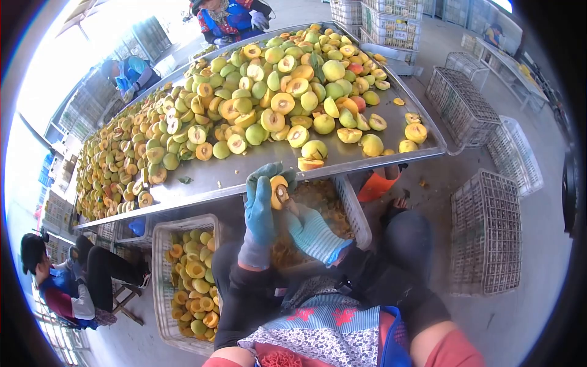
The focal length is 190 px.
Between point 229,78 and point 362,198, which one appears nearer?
point 229,78

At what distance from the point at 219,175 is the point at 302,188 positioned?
1.339ft

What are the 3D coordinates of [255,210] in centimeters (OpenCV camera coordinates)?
(-5.6, 3.2, 28.7)

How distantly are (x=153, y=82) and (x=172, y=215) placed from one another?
137.8 cm

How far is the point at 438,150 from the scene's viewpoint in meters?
0.356

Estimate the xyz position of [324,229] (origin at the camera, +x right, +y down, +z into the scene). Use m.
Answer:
(0.056, 0.069, 0.317)

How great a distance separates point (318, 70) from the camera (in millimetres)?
482

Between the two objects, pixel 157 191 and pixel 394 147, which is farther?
pixel 157 191

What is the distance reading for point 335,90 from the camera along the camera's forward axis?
18.35 inches

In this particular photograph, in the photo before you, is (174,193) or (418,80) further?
(418,80)

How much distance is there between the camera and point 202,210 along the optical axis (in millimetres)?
1082

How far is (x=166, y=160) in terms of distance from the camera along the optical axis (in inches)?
20.68

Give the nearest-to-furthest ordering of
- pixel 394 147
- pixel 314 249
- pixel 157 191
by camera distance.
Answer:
pixel 314 249
pixel 394 147
pixel 157 191

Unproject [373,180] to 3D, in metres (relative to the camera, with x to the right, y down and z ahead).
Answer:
(0.282, -0.033, 0.608)

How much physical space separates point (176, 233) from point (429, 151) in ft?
3.177

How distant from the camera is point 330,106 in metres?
0.441

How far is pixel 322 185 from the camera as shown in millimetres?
830

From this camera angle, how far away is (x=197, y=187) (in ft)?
1.692

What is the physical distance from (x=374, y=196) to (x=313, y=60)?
56.0 cm

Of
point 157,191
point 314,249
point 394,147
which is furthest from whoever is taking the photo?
point 157,191

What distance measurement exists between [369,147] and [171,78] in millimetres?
1453

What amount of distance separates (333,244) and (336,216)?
1.245ft

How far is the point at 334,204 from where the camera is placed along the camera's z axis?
0.724 meters
